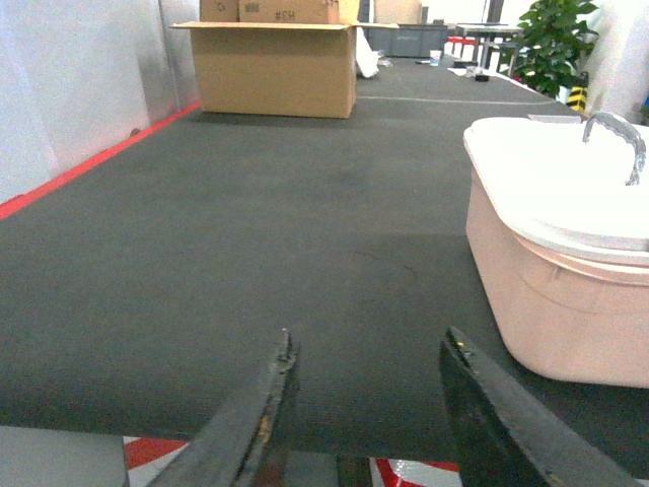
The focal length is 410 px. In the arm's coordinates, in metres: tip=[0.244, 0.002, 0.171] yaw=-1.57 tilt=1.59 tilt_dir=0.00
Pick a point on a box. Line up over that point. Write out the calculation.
Box: pixel (553, 275)
Spot straight below the gripper: below the image
Gap right in the image ≈ 0.157 m
Gap up in the image ≈ 0.174 m
Image right, in the arm's axes = (cos(yaw), sin(yaw)) = (cos(-1.57), sin(-1.57)) = (0.001, -1.000)
Image up, in the arm's axes = (-sin(yaw), cos(yaw)) = (1.000, 0.001)
Move = gap right × image right + gap up × image up = 0.157 × (0.001, -1.000) + 0.174 × (1.000, 0.001) = (0.174, -0.157) m
Target = tip + move = (0.244, 0.002) + (0.174, -0.157) = (0.418, -0.155) m
Length of the move = √(0.174² + (-0.157)²) = 0.234 m
Lined up before the move (within 0.02 m)? 0.234 ≥ 0.02, so no
